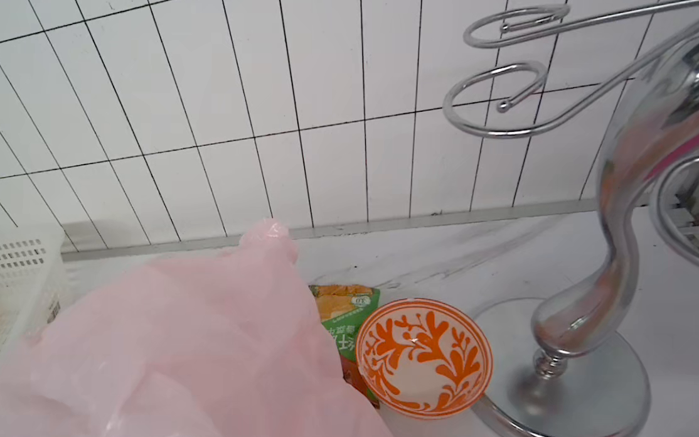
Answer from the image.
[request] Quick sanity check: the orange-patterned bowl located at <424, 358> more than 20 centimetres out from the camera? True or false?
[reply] True.
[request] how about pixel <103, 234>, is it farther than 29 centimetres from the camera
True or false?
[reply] True.
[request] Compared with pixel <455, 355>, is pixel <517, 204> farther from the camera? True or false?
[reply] True.
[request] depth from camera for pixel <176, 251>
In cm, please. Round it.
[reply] I'd say 61 centimetres.
